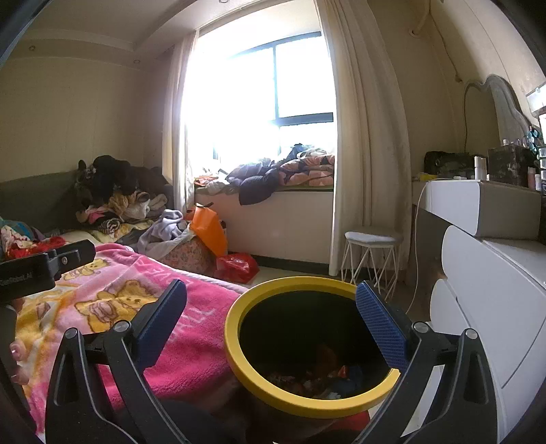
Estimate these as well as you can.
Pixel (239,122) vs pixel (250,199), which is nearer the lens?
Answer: Pixel (250,199).
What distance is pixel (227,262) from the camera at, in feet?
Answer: 5.3 feet.
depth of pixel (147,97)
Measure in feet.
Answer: 7.3 feet.
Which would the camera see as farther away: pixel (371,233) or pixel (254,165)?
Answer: Pixel (254,165).
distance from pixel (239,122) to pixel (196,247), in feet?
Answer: 5.8 feet.
